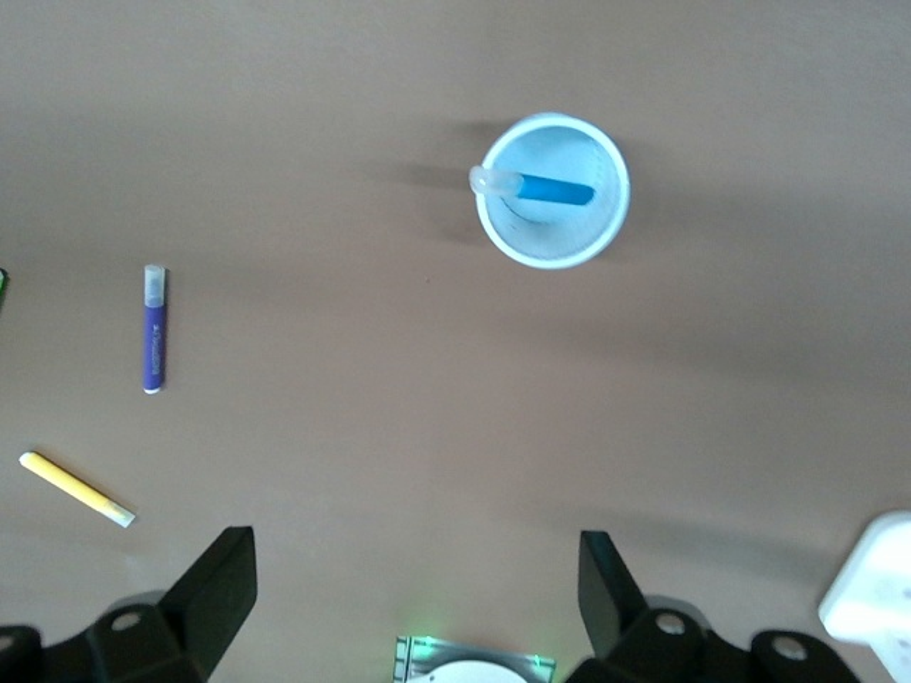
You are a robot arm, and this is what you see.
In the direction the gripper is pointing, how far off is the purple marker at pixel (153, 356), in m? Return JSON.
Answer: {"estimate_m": 0.35}
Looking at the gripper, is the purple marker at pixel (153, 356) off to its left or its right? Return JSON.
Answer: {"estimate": "left"}
